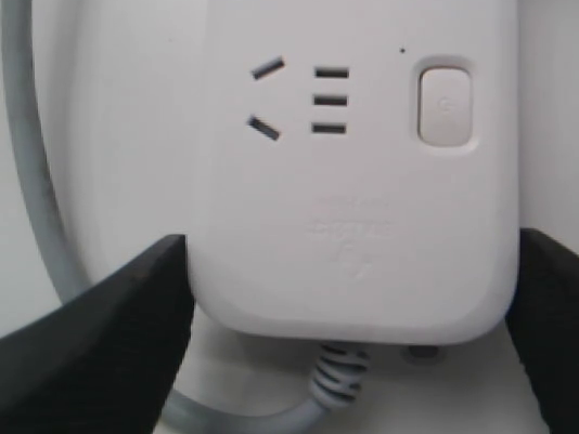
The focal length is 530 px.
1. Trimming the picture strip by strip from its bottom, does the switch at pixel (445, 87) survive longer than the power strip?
yes
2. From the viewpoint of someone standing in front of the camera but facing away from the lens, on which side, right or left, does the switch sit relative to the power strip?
right
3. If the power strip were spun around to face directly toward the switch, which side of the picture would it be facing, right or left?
right
